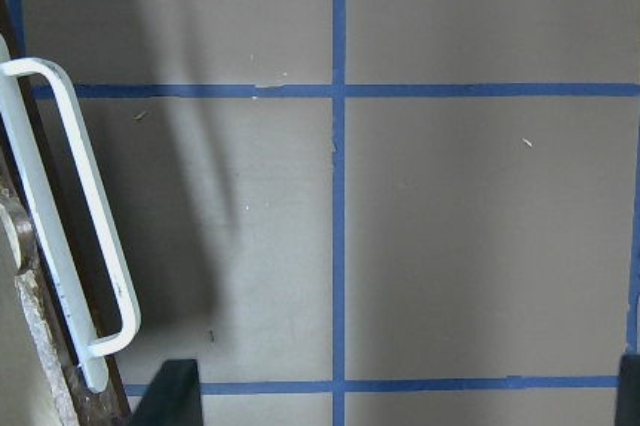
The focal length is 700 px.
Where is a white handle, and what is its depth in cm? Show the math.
Location: (94, 349)
Endpoints: (24, 58), (113, 353)
Span in pixels = √((113 − 24)² + (353 − 58)²) = 308 px
True span ≈ 16.3 cm
Distance from the camera = focal length × true span / span in pixels = 700 × 16.3 / 308 = 37.0 cm
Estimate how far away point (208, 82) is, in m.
0.522
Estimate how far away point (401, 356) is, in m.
0.560
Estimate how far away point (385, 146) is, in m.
0.534
